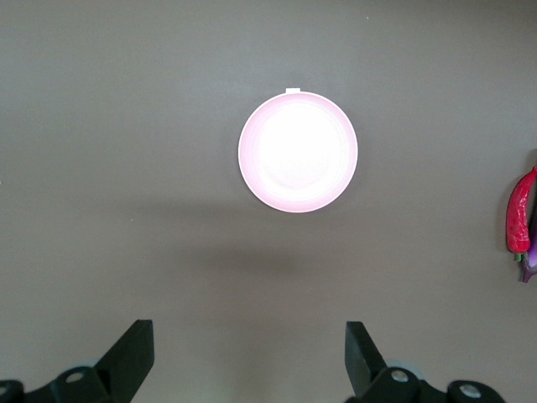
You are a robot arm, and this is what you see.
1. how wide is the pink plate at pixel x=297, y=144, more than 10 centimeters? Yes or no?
yes
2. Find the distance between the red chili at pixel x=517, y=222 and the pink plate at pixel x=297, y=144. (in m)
roughly 0.426 meters
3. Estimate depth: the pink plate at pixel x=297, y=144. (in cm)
roughly 55.1 centimeters
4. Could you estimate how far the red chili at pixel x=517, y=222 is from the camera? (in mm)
roughly 587 millimeters
